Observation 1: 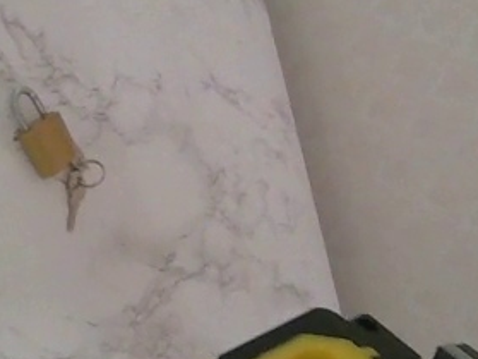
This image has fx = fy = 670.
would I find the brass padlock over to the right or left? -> Left.
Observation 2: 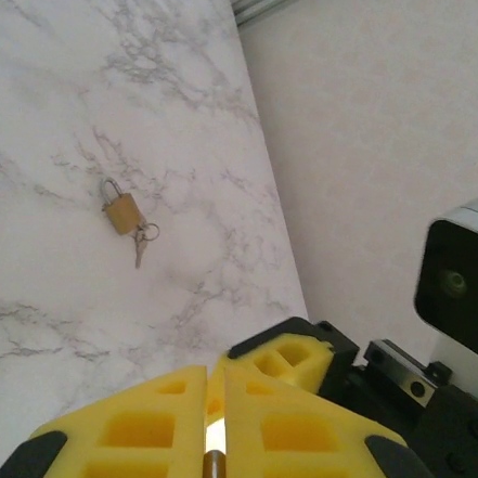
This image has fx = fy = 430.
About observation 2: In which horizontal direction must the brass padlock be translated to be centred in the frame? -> Right.
